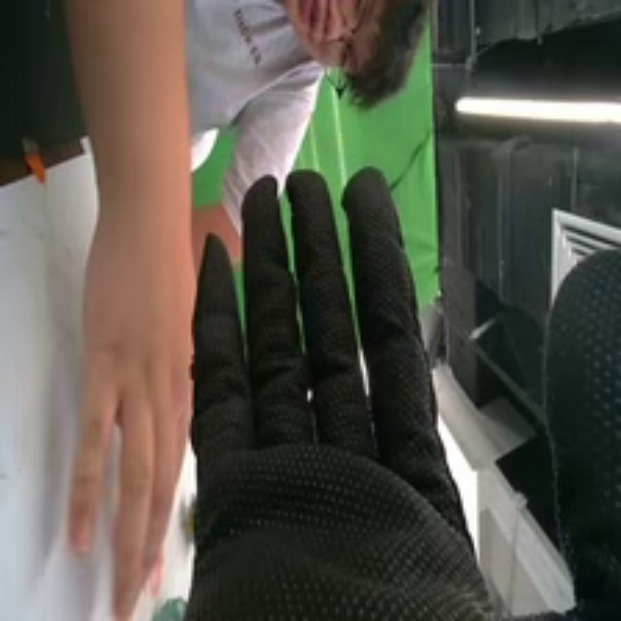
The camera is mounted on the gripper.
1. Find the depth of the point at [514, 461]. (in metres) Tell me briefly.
Estimated at 2.99 m.
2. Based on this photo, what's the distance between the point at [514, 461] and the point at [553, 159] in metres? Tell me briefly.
It comes to 1.77 m.
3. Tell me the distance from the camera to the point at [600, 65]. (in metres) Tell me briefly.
Its depth is about 1.69 m.
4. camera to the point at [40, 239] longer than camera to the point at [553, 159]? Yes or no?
No.
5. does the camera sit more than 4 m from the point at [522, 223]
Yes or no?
No.
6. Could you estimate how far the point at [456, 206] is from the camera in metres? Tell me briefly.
Depth: 2.88 m.
